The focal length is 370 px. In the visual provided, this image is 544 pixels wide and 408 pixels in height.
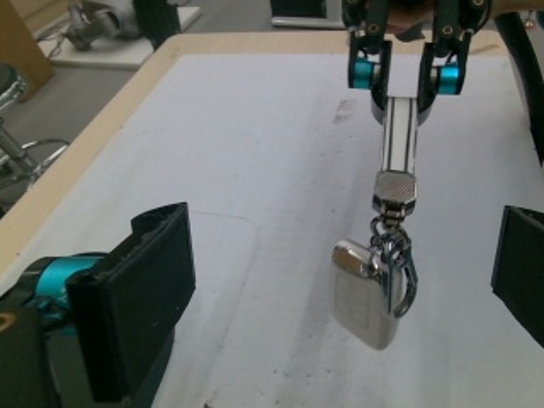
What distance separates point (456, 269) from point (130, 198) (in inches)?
13.33

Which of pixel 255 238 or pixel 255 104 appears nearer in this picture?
pixel 255 238

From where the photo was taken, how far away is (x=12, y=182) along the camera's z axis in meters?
1.47

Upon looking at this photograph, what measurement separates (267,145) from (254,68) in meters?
0.18

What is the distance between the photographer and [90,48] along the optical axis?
221.6 centimetres

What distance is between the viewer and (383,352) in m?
0.26

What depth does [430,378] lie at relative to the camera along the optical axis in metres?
0.25

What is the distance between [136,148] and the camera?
18.77 inches

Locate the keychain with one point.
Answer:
(383, 247)

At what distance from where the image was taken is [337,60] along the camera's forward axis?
1.775 feet

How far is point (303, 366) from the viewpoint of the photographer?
0.27 m

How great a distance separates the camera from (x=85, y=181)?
452 millimetres

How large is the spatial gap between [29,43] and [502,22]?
7.434ft

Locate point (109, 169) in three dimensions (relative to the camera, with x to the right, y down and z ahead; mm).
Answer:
(-193, -42, 461)

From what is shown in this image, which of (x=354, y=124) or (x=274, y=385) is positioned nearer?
(x=274, y=385)

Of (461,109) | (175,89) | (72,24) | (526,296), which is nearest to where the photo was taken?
(526,296)

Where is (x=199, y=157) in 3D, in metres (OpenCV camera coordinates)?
(-0.084, -0.055, 0.447)

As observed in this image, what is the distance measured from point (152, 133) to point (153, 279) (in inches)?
17.66
